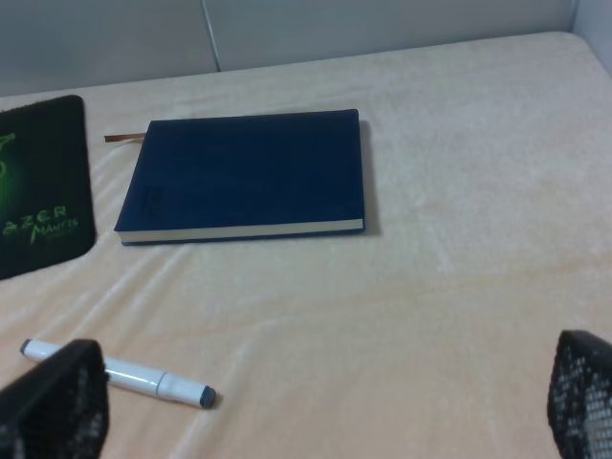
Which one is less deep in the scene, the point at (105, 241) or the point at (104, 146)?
Between the point at (105, 241) and the point at (104, 146), the lens is nearest to the point at (105, 241).
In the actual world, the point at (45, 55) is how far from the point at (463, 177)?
Taking depth into account, the point at (45, 55) and the point at (463, 177) are 19.0 in apart.
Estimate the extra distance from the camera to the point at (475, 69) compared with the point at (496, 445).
Relative to the point at (496, 445), the point at (475, 69) is further back by 11.1 in.
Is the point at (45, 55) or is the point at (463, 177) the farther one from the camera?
Of the point at (45, 55) and the point at (463, 177), the more remote from the camera is the point at (45, 55).
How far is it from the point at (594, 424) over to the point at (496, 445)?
A straight line from the point at (594, 424) to the point at (496, 445) would be 10.8 in long.
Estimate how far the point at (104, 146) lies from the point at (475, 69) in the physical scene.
The straight-line distance between the point at (475, 69) and the point at (104, 146) is 15.9 in.
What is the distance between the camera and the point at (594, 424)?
The depth of the point at (594, 424) is 4.2 in.
